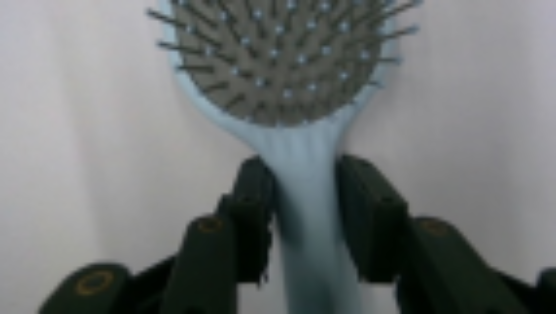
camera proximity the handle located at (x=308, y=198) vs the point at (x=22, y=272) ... The handle located at (x=308, y=198).
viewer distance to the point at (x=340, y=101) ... 8.2 centimeters.
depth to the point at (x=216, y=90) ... 8.2 centimeters.
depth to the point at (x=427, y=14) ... 10.3 centimeters.
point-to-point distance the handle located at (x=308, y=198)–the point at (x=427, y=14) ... 7.9 centimeters.
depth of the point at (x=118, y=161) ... 11.1 centimeters.
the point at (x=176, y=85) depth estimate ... 10.8 centimeters.
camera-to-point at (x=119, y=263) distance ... 11.4 centimeters.
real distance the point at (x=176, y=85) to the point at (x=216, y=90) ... 3.4 centimeters.
